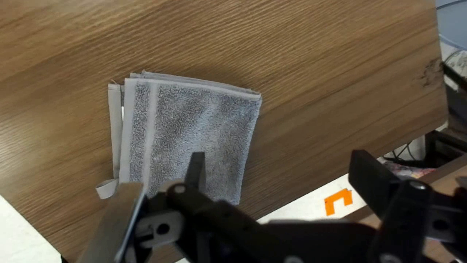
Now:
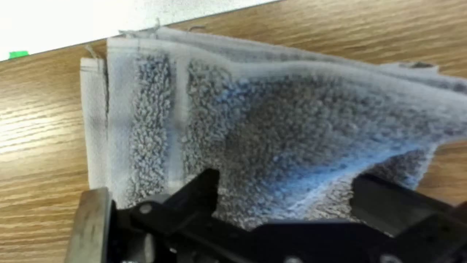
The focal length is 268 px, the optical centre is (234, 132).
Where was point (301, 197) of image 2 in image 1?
out of view
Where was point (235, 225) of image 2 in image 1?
on the gripper
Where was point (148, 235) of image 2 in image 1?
on the gripper
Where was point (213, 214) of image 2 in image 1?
on the gripper
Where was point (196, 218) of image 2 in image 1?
on the gripper
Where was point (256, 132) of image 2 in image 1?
out of view
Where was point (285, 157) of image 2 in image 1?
out of view
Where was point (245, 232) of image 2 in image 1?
on the gripper
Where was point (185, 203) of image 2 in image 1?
on the gripper
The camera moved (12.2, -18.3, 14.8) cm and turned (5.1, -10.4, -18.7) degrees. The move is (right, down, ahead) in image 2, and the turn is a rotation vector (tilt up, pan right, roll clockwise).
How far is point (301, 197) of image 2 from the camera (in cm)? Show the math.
Match in image 1: out of view, so can't triangulate
Estimated depth ~ 15.1 cm
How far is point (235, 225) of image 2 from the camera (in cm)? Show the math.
Match in image 1: it moves with the camera, so can't triangulate
Estimated depth ~ 8.5 cm
